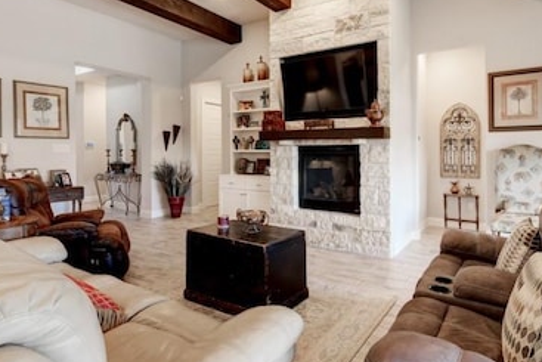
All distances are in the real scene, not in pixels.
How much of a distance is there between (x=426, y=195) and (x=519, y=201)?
60.8 inches

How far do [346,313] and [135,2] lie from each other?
430 centimetres

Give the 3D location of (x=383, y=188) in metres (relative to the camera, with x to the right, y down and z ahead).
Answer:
(1.26, 0.07, 3.84)

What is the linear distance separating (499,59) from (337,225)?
2715mm

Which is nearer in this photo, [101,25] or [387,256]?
[387,256]

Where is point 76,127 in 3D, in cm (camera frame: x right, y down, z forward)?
(-275, -80, 546)

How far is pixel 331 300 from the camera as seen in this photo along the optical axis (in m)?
2.85

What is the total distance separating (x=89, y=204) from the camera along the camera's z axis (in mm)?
7922

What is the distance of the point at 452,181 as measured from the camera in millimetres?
4918

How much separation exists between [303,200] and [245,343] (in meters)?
3.54

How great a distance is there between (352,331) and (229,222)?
1330mm

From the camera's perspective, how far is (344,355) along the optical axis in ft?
6.99

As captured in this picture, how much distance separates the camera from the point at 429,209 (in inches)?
204

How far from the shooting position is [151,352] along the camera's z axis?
1435 millimetres

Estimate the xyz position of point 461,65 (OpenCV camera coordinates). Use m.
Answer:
(2.75, -1.66, 4.73)

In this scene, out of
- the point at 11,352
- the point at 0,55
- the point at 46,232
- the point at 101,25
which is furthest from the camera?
the point at 101,25

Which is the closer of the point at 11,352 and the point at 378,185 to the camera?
the point at 11,352

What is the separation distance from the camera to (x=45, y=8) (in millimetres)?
4928

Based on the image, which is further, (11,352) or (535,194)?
(535,194)

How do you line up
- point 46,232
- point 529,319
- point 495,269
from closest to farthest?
1. point 529,319
2. point 495,269
3. point 46,232

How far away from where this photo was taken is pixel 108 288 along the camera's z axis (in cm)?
205

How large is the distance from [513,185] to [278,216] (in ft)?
9.16

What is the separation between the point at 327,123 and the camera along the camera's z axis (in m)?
4.29
